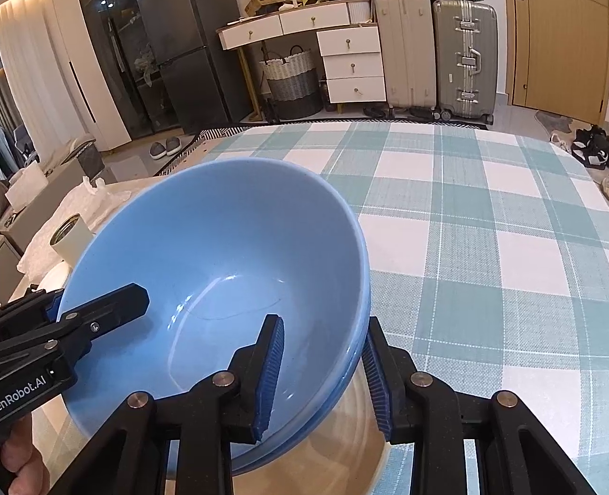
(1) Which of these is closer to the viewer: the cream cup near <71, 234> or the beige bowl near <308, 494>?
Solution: The beige bowl
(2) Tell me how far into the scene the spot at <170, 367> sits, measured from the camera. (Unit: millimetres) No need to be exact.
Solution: 174 mm
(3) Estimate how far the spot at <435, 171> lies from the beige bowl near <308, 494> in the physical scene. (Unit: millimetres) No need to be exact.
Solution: 402 mm
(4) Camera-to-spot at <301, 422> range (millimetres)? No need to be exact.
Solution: 82 mm
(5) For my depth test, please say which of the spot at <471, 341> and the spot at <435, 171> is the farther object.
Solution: The spot at <435, 171>
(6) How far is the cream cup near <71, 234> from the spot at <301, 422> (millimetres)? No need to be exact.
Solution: 556 mm
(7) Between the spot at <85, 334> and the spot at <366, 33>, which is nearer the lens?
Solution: The spot at <85, 334>
